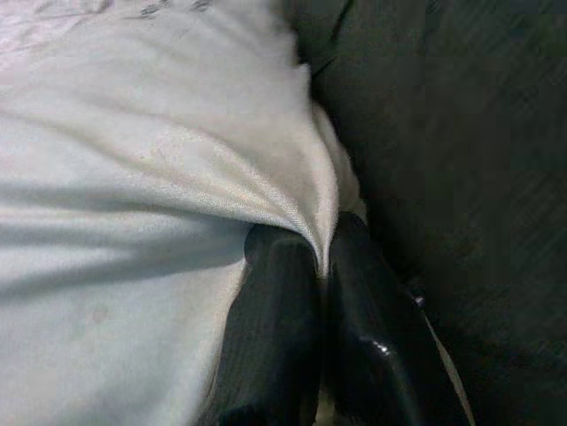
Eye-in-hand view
From the viewpoint of this photo, point column 493, row 206 is 0.139 m away.
The camera is separated from point column 137, row 383 by 0.086 m.
Comparing how far point column 337, row 87 and point column 470, row 300 are from the camera, the nearer is point column 470, row 300.
The distance from the camera to point column 467, row 246 exceeds that to point column 158, row 140 by 0.042 m.
The straight-line distance between point column 337, row 87 and point column 470, row 300 is 0.197 m.
The distance from point column 467, row 246 to point column 190, row 343 is 0.121 m.
In the real scene, point column 493, row 206 and point column 137, row 383 are separated by 0.135 m, point to point.
Relative to the camera, point column 190, row 343 sits at a depth of 0.088 m.
